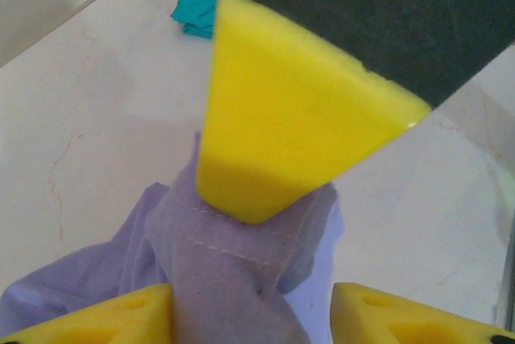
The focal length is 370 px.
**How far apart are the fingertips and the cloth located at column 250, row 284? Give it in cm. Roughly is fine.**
~1 cm.

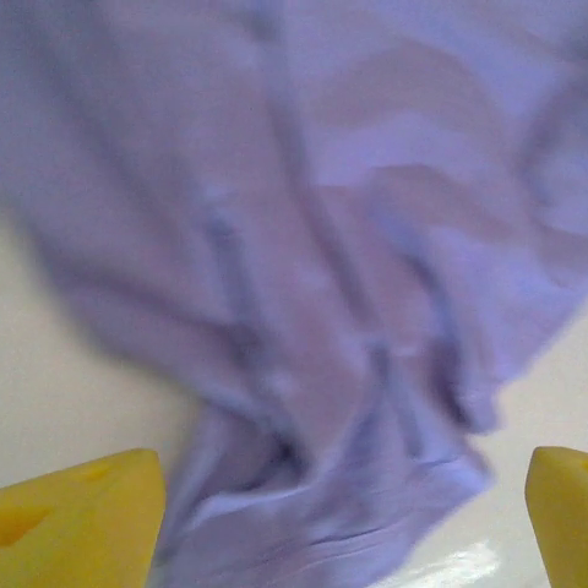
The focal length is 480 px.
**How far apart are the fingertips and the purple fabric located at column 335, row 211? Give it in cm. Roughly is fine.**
~16 cm.

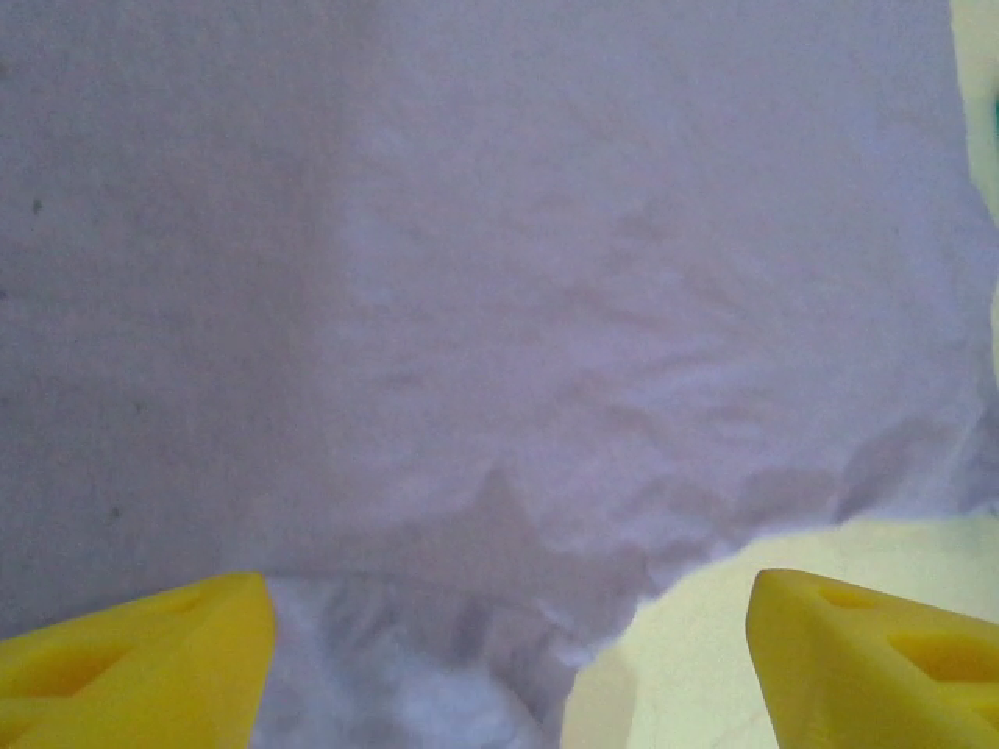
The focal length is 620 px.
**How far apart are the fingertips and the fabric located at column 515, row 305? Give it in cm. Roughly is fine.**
~14 cm.

